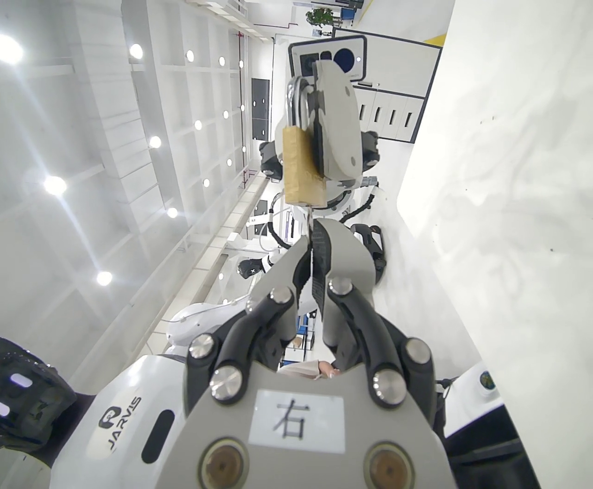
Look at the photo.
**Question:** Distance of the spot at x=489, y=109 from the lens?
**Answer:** about 288 mm

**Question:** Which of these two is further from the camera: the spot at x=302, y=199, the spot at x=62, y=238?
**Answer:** the spot at x=62, y=238

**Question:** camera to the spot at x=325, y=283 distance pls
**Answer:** about 95 mm

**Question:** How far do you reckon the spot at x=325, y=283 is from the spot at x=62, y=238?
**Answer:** about 4061 mm

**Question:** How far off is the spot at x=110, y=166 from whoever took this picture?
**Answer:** about 3107 mm

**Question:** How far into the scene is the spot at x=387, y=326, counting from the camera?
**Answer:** about 79 mm

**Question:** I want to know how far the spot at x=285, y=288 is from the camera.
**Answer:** about 87 mm

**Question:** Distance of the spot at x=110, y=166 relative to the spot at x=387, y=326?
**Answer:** about 4279 mm

